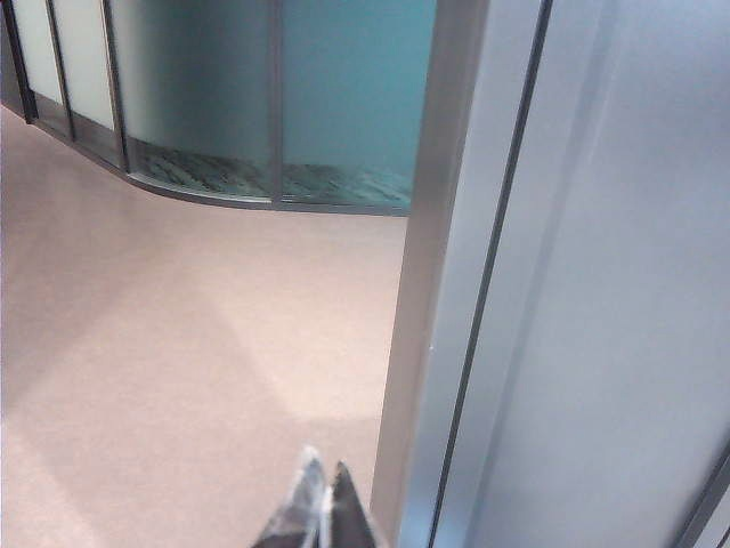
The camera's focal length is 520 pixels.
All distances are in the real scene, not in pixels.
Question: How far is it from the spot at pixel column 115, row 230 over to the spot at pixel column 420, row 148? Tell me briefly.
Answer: Best guess: 77.9 in.

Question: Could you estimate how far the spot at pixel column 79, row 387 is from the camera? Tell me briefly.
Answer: It's about 48.8 in away.

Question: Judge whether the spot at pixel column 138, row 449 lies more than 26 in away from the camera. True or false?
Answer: true

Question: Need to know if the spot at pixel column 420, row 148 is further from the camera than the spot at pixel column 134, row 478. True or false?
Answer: false

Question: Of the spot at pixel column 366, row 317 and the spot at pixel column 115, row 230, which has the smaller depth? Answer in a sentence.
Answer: The spot at pixel column 366, row 317 is closer to the camera.

